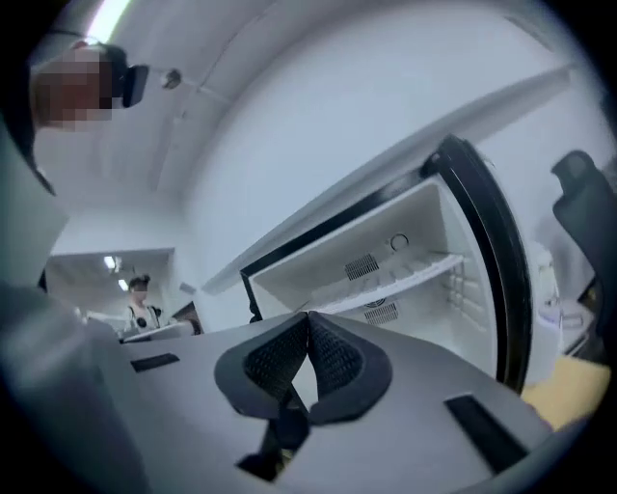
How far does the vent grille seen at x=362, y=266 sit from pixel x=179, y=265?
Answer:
approximately 81.7 in
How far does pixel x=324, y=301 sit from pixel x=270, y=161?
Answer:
approximately 34.2 in
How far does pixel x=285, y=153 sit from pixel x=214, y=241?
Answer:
approximately 38.8 in
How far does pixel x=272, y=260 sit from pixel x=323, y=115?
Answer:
approximately 33.7 in
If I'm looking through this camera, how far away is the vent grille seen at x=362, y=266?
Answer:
approximately 14.6 in
